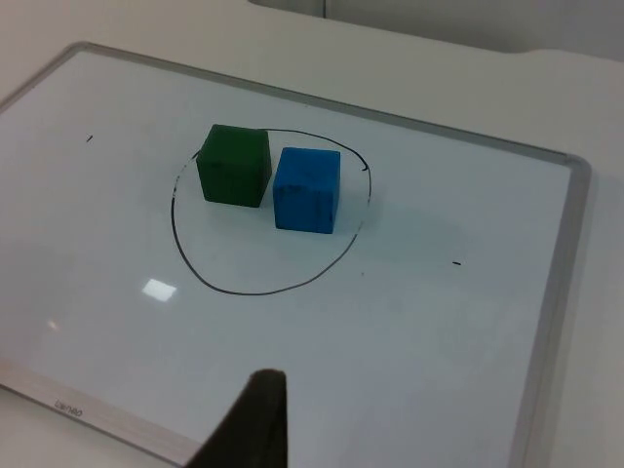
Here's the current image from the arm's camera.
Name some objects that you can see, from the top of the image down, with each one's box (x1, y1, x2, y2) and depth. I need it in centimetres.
whiteboard: [0, 44, 589, 468], 45.8 cm
green cube: [196, 125, 272, 208], 48.9 cm
blue cube: [273, 147, 340, 234], 46.8 cm

